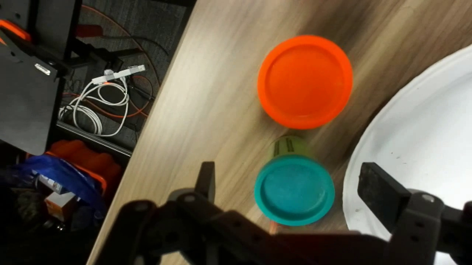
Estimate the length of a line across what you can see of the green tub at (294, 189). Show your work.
Physical span ≈ 4.9 cm
Edges: (259, 207), (319, 164)
Apparent span = sqrt((319 - 259)^2 + (207 - 164)^2) = 74 px
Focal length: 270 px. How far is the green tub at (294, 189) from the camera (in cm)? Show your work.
Distance from the camera = focal length * physical span / apparent span = 270 * 4.9 / 74 = 17.9 cm
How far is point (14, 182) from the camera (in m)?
1.173
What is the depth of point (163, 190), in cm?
25.4
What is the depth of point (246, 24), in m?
0.190
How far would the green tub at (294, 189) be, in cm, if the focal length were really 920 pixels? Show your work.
Distance from the camera = focal length * physical span / apparent span = 920 * 4.9 / 74 = 60.9 cm
